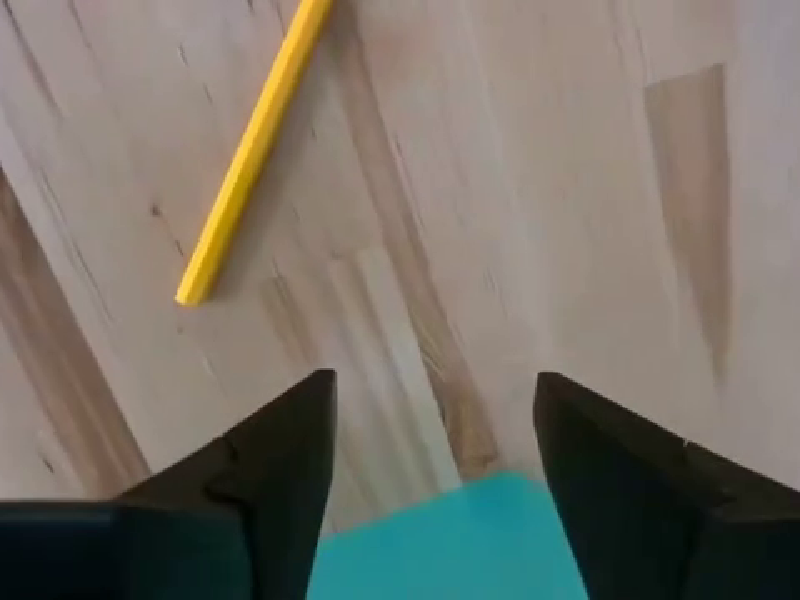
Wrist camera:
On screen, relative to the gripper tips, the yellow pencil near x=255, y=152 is higher.
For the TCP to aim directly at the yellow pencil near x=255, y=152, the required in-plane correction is 4.8 cm to the left and 4.4 cm up.
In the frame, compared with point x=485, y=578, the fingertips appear higher.
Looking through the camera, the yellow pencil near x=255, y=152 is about 14.4 cm away.
